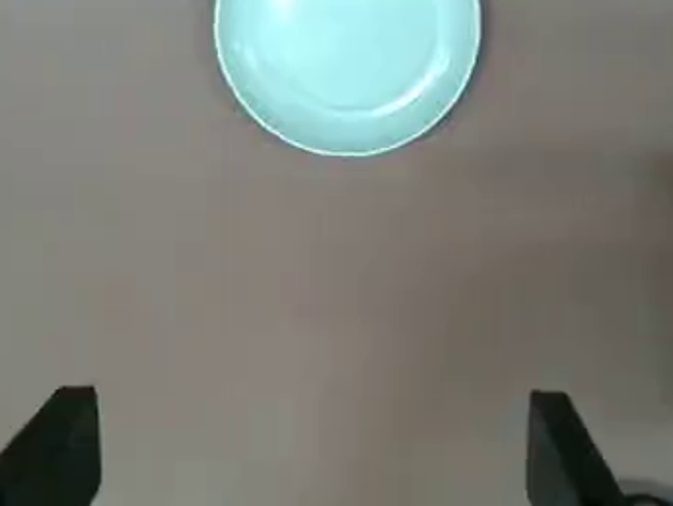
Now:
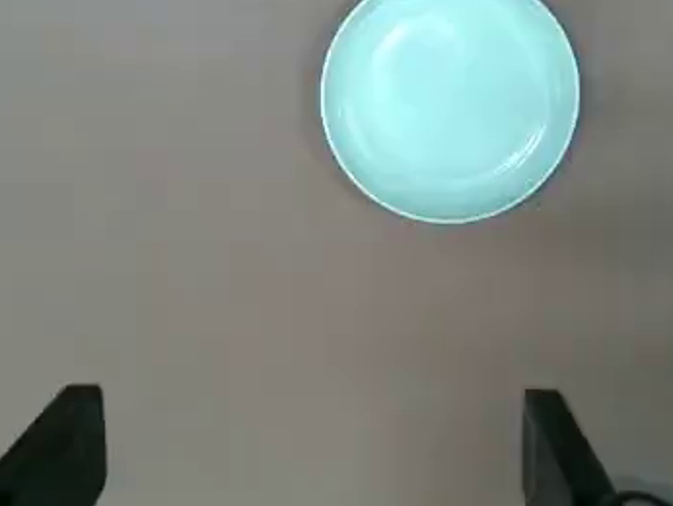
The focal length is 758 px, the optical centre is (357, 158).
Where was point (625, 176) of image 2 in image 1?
[535, 96]
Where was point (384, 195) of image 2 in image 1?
[293, 133]
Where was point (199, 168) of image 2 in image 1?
[103, 118]
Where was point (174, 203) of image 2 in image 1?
[81, 155]
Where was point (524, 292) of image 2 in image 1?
[442, 221]
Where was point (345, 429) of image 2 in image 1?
[276, 368]
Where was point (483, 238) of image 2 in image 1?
[396, 169]
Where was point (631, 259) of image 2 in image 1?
[547, 181]
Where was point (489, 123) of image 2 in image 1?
[392, 51]
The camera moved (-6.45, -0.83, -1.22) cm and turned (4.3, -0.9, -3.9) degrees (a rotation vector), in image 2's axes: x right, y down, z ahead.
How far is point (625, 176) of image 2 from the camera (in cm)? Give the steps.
Same point in image 1: (535, 96)
Lens distortion: small
Corrected for the turn = (535, 96) rotated by (-4.3, 0.9, 3.9) degrees = (549, 166)
Shift in x = 549 - 625 = -76 px
Pixels from centre = 549 - 357 = 192 px
Depth = (focal length * move right - pixels from centre * move ahead) / shift = (758 * (-6.45) - 192 * (-1.22)) / (-76) = (-4889.1 - (-234.24)) / (-76) = -4654.86 / (-76) = 61.2 cm
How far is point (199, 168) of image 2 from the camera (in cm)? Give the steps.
Same point in image 1: (103, 118)
Lens distortion: small
Corrected for the turn = (103, 118) rotated by (-4.3, 0.9, 3.9) degrees = (118, 158)
Shift in x = 118 - 199 = -81 px
Pixels from centre = 118 - 357 = -239 px
Depth = (focal length * move right - pixels from centre * move ahead) / shift = (758 * (-6.45) - (-239) * (-1.22)) / (-81) = (-4889.1 - 291.58) / (-81) = -5180.68 / (-81) = 64.0 cm
